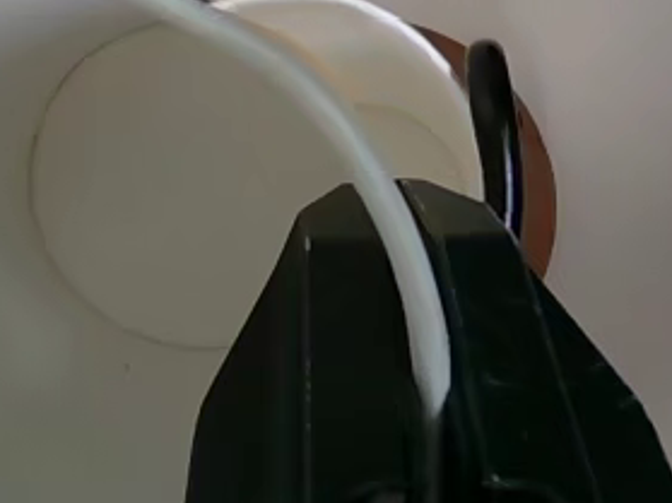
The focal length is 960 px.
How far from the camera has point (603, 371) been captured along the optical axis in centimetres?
6.8

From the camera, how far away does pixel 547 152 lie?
0.264 m

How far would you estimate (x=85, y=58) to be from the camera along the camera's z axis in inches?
4.62

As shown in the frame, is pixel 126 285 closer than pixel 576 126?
Yes

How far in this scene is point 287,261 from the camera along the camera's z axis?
0.072 metres

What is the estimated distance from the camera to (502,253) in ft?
0.240

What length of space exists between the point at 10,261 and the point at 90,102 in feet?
0.082

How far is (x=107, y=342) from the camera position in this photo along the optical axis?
5.33 inches

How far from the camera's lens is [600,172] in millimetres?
262

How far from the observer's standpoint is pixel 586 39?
0.856 ft

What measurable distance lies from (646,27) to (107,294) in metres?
0.182

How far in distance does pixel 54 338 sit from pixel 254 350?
0.072 metres

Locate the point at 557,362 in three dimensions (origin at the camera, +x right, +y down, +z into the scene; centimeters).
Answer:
(1.5, 0.7, 6.7)

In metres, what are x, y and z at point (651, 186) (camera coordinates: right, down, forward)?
(0.085, -0.018, 0.260)

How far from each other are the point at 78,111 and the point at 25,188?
14 millimetres

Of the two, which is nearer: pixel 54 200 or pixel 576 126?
pixel 54 200

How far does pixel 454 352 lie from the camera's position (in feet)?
0.216

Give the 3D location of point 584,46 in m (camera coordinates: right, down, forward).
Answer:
(0.068, -0.057, 0.261)
